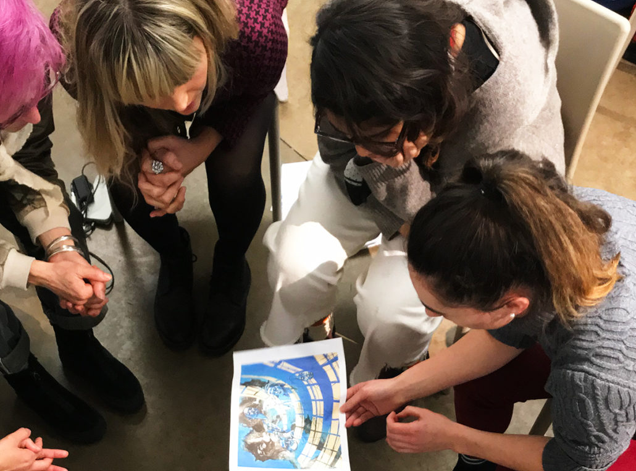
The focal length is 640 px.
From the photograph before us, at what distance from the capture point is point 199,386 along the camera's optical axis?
177cm

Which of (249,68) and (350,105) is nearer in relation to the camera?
(350,105)

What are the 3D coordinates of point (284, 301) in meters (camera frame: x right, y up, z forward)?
(-0.08, -0.16, 1.54)

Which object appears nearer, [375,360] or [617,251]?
[617,251]

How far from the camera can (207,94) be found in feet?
4.23

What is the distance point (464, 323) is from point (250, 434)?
0.58m

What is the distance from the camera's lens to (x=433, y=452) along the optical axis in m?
1.68

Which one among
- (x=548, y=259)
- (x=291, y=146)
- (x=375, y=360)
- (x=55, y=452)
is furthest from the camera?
(x=291, y=146)

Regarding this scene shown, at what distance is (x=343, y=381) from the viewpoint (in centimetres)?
142

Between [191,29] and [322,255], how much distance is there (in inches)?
23.6

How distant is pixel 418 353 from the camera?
1.53 metres

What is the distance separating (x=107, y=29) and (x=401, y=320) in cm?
83

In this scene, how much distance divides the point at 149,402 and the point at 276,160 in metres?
0.75

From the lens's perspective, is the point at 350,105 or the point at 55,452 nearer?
the point at 350,105

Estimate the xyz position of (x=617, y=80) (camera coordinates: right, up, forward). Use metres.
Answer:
(1.13, 0.58, 2.47)

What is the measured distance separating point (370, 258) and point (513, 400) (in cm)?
72

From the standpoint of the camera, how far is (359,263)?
2.00 m

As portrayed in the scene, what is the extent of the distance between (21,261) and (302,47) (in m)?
1.53

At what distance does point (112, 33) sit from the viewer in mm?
1085

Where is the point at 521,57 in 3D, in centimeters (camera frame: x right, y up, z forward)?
(37, 32, 119)

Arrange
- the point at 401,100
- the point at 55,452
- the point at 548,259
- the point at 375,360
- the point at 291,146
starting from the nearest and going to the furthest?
the point at 548,259, the point at 401,100, the point at 55,452, the point at 375,360, the point at 291,146

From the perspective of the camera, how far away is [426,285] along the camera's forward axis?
1.02m

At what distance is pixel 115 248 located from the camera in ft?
6.52
